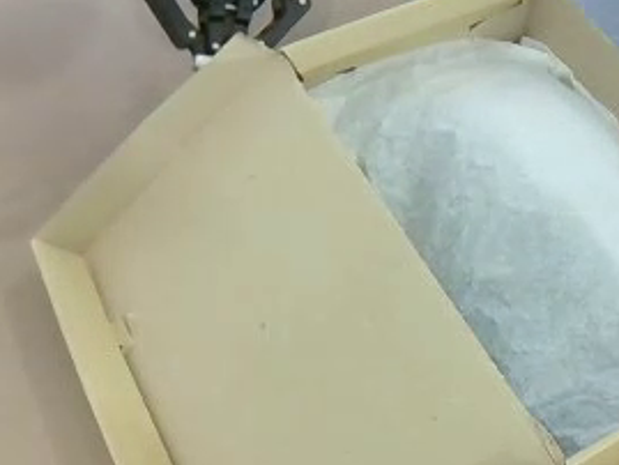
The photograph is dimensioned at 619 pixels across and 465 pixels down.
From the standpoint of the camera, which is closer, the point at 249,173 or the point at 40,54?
the point at 249,173

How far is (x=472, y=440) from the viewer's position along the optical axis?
38.3cm

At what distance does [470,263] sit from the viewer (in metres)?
0.497

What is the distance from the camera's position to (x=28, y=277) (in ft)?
2.062

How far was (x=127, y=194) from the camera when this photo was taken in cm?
56.7

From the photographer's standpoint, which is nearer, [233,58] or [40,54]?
[233,58]

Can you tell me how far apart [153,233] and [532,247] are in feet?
0.806

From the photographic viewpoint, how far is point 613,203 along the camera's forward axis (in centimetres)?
48.2

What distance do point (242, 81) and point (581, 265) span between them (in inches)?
9.05

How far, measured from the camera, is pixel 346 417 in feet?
1.418

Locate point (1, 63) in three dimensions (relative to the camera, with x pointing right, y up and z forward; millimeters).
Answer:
(-302, 168, 778)

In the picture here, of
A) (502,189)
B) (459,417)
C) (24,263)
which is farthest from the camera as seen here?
(24,263)

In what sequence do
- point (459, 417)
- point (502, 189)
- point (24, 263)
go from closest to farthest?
point (459, 417) < point (502, 189) < point (24, 263)

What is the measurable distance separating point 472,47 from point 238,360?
256 mm

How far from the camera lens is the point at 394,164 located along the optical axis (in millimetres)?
522

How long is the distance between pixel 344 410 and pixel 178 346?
0.138m

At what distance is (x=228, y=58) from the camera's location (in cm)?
49.5

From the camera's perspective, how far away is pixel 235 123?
1.678ft

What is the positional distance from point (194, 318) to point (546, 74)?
0.277 m

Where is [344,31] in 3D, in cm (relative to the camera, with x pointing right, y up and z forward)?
(2.1, 13.0, 53.1)

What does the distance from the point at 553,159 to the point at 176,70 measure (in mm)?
356

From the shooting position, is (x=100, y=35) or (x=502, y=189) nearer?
(x=502, y=189)

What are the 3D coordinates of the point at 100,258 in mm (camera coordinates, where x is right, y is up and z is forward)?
(-150, -17, 588)
